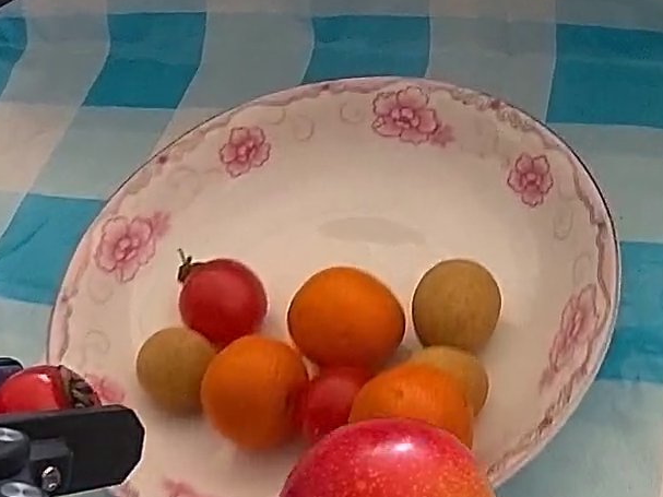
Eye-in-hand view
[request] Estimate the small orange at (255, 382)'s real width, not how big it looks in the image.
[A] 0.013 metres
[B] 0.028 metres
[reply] B
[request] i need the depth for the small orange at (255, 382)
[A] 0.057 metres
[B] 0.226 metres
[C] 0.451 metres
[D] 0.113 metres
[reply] B
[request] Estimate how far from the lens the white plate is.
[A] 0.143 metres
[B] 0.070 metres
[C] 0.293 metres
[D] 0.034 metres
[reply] C
